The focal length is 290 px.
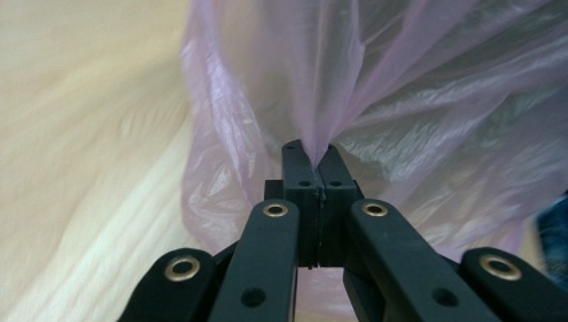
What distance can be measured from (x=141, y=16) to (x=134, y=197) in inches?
9.49

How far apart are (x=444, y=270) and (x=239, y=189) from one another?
0.13 meters

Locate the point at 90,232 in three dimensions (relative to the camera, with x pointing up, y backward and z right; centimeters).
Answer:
(-3.6, -14.5, -9.7)

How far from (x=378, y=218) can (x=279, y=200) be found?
26mm

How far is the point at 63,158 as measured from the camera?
17.1cm

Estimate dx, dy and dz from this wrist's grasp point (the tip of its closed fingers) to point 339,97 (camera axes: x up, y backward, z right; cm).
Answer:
(3.2, 0.3, 1.1)

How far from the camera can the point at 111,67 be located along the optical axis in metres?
0.24

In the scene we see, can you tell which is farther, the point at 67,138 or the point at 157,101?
the point at 157,101

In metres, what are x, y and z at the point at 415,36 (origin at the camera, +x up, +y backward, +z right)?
(0.057, -0.132, 0.060)

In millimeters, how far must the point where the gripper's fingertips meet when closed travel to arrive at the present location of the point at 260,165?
60

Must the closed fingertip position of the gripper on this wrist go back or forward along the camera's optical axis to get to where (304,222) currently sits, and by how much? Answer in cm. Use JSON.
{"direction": "back", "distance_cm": 2.8}

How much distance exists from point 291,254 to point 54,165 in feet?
0.57

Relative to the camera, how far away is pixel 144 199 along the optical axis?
0.16m

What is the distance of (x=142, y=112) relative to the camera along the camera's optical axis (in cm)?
21.1

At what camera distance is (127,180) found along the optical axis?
170 millimetres

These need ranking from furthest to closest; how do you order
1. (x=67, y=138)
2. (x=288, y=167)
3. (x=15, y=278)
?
(x=67, y=138)
(x=15, y=278)
(x=288, y=167)

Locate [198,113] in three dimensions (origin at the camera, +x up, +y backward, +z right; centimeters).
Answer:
(3.7, -22.1, -6.5)

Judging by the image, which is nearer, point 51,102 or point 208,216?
point 208,216

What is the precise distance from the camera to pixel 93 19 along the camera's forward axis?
0.29 m

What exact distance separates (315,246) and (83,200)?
0.446 feet

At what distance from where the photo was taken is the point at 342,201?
0.276 feet

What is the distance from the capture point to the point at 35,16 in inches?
10.75

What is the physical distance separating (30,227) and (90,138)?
0.07 meters

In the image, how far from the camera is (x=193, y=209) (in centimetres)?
16.4

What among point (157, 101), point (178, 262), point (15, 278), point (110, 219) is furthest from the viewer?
point (157, 101)

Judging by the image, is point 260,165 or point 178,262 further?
point 260,165

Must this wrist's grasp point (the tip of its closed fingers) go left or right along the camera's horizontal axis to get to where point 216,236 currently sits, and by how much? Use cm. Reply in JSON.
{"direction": "left", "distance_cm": 4.5}
